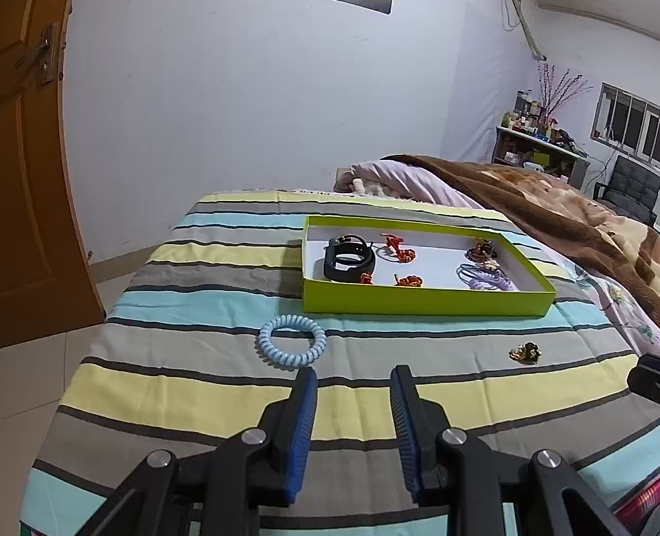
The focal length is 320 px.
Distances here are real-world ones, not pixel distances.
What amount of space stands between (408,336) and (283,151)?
4.244 ft

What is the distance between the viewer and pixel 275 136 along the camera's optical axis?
52.08 inches

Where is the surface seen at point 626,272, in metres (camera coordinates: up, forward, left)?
(0.006, 0.530, -0.721)

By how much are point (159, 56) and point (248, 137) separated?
541mm

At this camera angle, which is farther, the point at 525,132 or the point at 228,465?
the point at 525,132

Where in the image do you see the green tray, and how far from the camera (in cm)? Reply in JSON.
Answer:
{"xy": [424, 299], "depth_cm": 28.0}

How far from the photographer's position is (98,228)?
1.068m

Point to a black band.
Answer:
[349,262]

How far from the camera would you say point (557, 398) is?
205 mm

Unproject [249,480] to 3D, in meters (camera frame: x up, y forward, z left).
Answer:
(-0.050, 0.062, 0.020)

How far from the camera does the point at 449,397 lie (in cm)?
21.0

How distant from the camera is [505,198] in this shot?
0.746 metres

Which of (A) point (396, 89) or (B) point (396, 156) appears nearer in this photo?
(B) point (396, 156)

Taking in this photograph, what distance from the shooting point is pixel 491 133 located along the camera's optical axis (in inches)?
83.76

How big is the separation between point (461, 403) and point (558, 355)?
14.2 cm

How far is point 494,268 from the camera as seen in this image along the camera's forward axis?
37.5cm

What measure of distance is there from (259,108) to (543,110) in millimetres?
2359

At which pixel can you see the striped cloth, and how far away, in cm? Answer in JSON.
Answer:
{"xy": [200, 393], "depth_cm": 19.6}

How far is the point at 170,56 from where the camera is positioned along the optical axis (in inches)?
35.64

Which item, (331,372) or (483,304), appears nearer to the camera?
(331,372)
